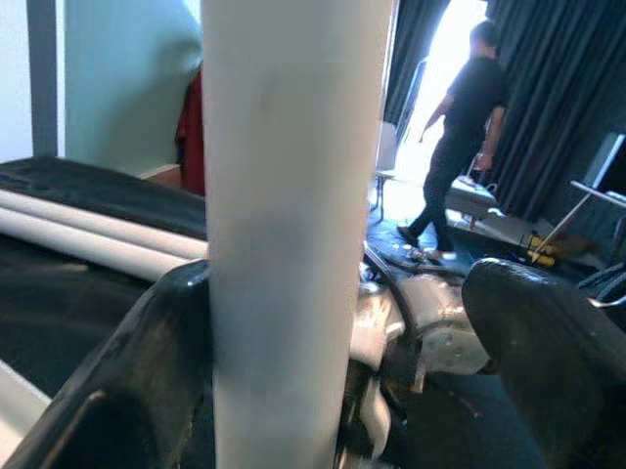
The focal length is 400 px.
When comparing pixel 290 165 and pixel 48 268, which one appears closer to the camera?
pixel 290 165

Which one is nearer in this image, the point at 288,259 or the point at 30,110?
the point at 288,259

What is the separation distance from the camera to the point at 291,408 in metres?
0.082

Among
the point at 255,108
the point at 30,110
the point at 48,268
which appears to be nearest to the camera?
the point at 255,108

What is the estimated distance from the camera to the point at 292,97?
0.204 ft

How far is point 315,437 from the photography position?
3.45 inches

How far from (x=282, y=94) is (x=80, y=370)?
5.3 cm

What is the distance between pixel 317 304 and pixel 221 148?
0.033 m

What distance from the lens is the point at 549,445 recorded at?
69 millimetres

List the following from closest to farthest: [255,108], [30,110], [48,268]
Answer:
[255,108], [48,268], [30,110]

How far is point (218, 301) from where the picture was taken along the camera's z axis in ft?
0.251

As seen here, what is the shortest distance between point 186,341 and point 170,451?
0.019 meters

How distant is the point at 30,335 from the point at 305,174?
16.57 inches

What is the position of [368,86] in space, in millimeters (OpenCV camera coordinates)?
(8, -24, 64)

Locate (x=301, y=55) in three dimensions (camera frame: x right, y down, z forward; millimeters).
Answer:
(-2, -27, 60)

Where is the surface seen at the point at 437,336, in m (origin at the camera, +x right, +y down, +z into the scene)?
(0.082, 0.070, 0.269)

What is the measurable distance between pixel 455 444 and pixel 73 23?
1.147 meters

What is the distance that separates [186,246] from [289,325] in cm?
47.6

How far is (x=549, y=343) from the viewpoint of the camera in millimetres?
69

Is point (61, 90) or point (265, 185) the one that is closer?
point (265, 185)

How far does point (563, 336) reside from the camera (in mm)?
66

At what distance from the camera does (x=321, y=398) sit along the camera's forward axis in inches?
3.31

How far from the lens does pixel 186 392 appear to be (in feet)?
0.234
